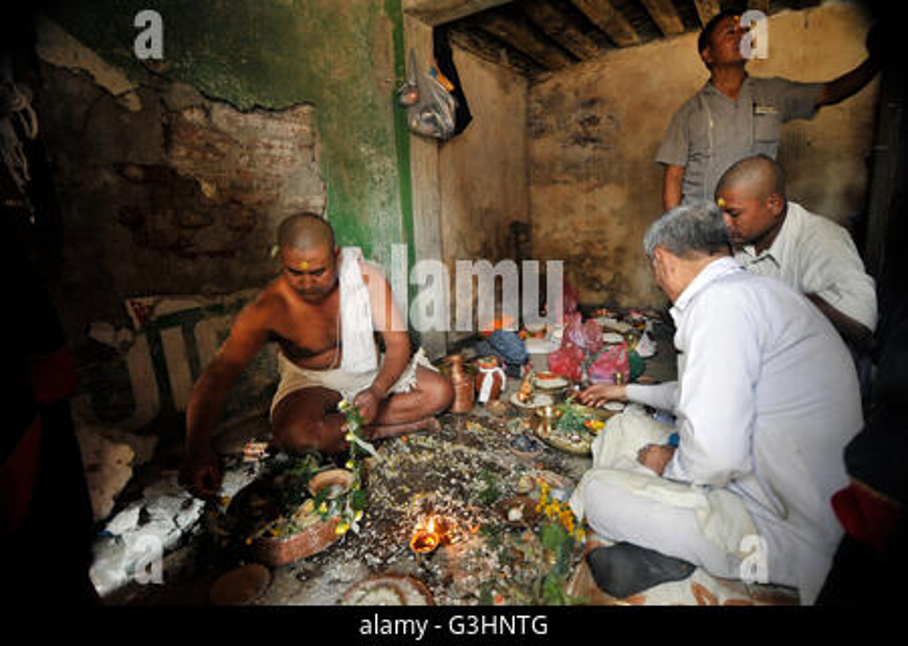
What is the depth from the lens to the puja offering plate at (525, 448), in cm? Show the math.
Edge pixels: (510, 442), (541, 442)
Real size across the view ≈ 22.3 cm
Apparent size = 541 - 510 = 31 px
Focal length ≈ 400 px
Distance = focal length × real size / apparent size = 400 × 22.3 / 31 = 287.7 cm
